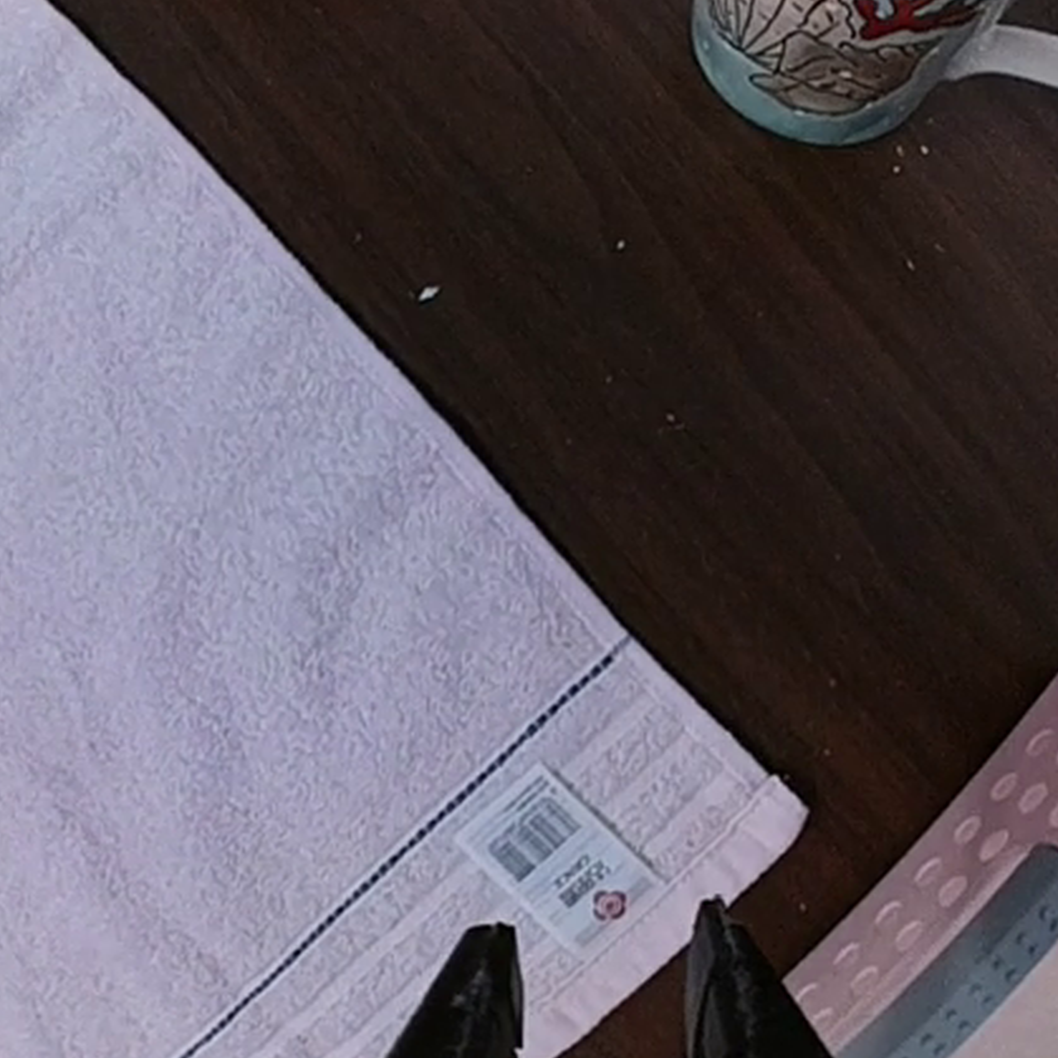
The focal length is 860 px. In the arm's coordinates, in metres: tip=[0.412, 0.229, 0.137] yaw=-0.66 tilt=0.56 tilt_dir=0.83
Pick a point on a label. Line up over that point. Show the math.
Label: pixel (539, 839)
Where the gripper would land: (583, 785)
Offset right in the image ≈ -0.012 m
Offset up in the image ≈ -0.014 m
Image right, in the arm's axes = (cos(yaw), sin(yaw)) = (cos(-0.66), sin(-0.66)) = (0.790, -0.613)
Image up, in the arm's axes = (-sin(yaw), cos(yaw)) = (0.613, 0.790)
Move = offset right · image right + offset up · image up = -0.012 · (0.790, -0.613) + (-0.014) · (0.613, 0.790) = (-0.018, -0.004) m
Goal = tip + move = (0.412, 0.229) + (-0.018, -0.004) = (0.394, 0.225) m
Distance to move = √((-0.018)² + (-0.004)²) = 0.018 m
Lined up to begin with (within 0.02 m)? 0.018 < 0.02, so yes
